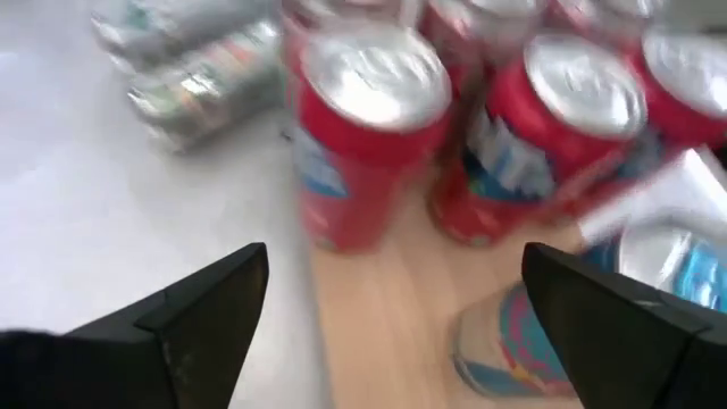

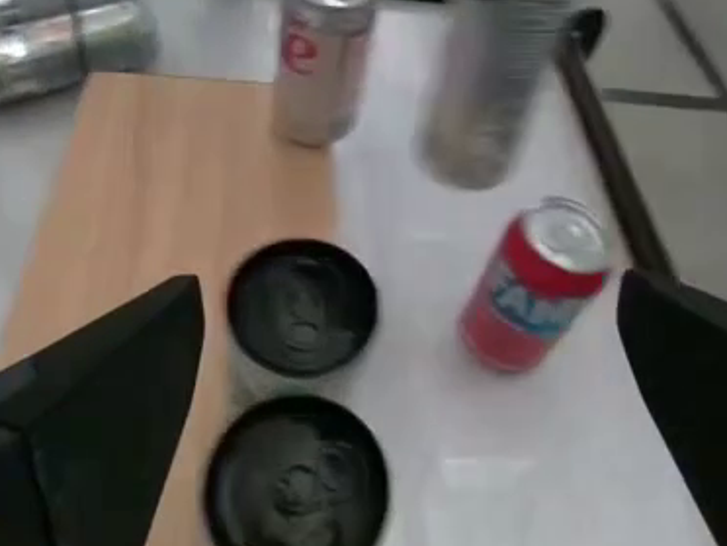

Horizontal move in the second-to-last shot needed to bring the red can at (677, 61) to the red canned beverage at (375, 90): left.
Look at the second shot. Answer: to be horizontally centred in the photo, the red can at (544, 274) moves left.
